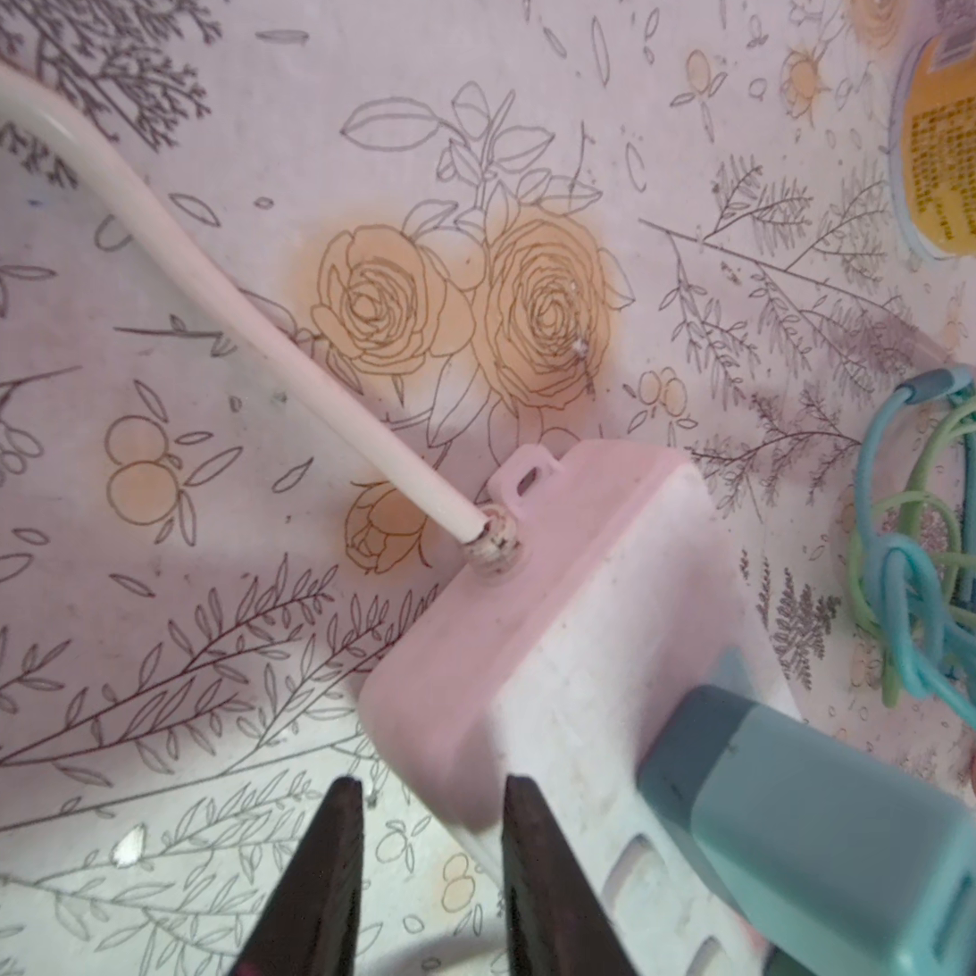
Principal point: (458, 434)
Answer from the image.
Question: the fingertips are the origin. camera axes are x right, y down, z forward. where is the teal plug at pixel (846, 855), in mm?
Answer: (62, 3, -5)

